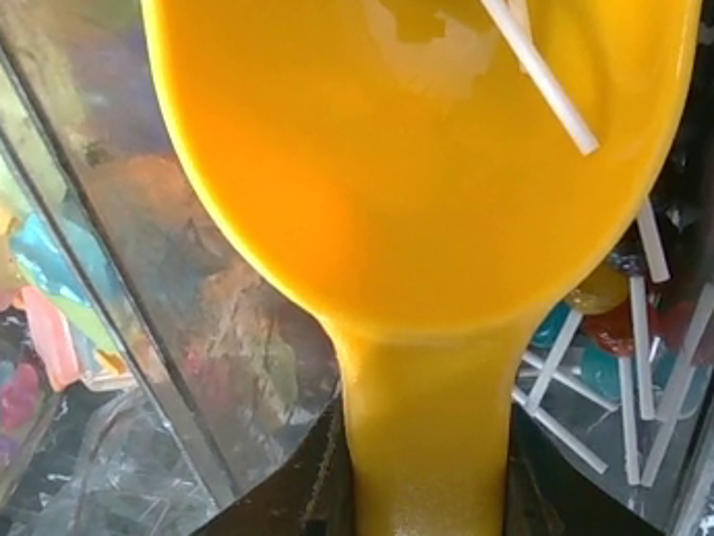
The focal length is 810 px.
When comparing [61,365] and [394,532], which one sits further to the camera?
[61,365]

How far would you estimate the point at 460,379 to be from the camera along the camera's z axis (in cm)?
10.5

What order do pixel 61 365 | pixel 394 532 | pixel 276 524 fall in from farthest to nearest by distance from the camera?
pixel 61 365 > pixel 394 532 > pixel 276 524

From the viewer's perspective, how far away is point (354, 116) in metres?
0.10

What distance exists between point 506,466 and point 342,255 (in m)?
0.04

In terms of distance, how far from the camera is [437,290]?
0.10 metres

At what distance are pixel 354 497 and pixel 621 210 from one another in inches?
2.02

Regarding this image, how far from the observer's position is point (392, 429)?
0.349 feet

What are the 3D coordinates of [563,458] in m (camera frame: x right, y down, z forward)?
(0.029, 0.026, 0.109)

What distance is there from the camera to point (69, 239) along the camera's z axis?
10.2 cm

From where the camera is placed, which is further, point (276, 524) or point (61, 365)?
point (61, 365)

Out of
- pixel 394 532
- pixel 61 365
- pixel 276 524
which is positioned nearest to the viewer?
pixel 276 524

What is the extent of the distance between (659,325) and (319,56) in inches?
3.84

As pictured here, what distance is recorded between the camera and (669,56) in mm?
92

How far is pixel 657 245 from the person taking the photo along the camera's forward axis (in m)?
0.14

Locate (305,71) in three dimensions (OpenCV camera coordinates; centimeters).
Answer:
(-0.6, -2.4, 10.0)

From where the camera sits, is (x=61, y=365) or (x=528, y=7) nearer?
(x=528, y=7)

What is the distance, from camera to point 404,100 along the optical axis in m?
0.10

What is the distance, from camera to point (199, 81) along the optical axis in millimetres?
98

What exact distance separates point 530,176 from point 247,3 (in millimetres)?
39

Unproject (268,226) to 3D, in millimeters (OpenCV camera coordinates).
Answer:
(-11, -5, 101)

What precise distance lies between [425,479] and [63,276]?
0.315ft

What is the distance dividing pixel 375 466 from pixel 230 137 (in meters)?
0.05
